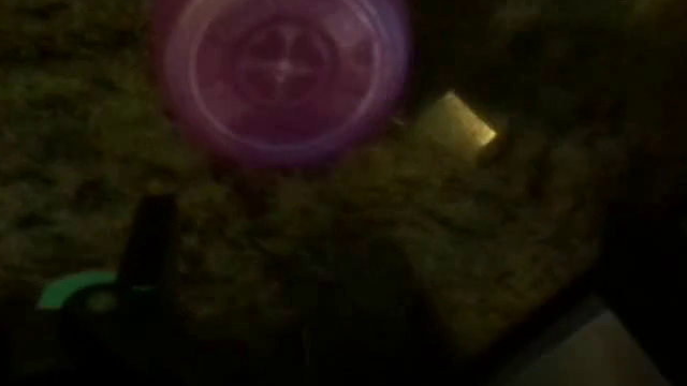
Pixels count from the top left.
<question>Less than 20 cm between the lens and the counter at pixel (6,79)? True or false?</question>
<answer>False.</answer>
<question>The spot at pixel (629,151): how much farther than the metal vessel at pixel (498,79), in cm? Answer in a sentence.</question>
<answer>This image doesn't seem to have a metal vessel in it.</answer>
